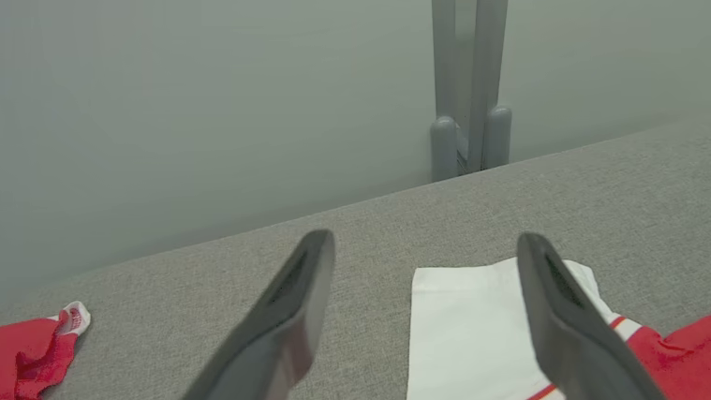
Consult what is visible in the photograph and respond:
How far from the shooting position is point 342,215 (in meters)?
0.396

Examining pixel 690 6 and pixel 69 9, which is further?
pixel 690 6

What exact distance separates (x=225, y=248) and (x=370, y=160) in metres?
0.345

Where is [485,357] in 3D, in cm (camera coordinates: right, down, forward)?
(7.7, 9.4, 26.1)

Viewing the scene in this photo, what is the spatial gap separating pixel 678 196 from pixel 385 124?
39.6 cm

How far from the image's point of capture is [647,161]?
382 mm

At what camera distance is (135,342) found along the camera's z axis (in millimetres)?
324

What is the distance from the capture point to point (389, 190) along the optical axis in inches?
29.07

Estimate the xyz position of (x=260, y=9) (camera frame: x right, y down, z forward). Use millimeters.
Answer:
(-101, -206, 517)

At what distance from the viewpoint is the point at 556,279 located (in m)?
0.085

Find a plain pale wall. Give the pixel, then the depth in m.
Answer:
(94, 39), 0.501 m

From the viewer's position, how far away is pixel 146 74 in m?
0.536

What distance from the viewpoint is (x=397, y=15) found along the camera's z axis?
55.4 centimetres

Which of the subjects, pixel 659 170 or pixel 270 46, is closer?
pixel 659 170

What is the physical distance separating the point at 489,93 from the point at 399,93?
0.137 metres

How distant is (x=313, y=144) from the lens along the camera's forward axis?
64.8 centimetres

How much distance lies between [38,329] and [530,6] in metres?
0.607
